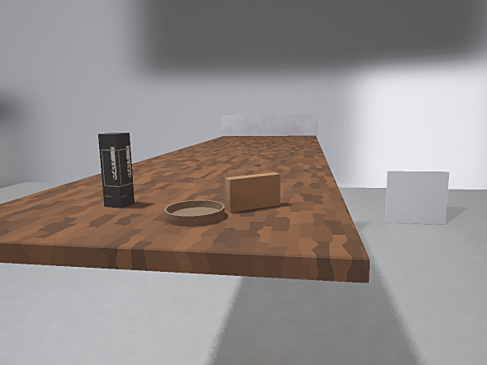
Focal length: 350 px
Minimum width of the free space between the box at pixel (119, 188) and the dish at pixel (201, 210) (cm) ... 10.0 centimetres
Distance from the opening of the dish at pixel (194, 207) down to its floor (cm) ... 1.2 centimetres
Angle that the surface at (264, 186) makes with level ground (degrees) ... 90°
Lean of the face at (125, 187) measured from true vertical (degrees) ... 0°
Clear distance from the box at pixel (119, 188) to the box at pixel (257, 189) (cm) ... 17.7 centimetres
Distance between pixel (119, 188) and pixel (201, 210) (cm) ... 15.1 centimetres
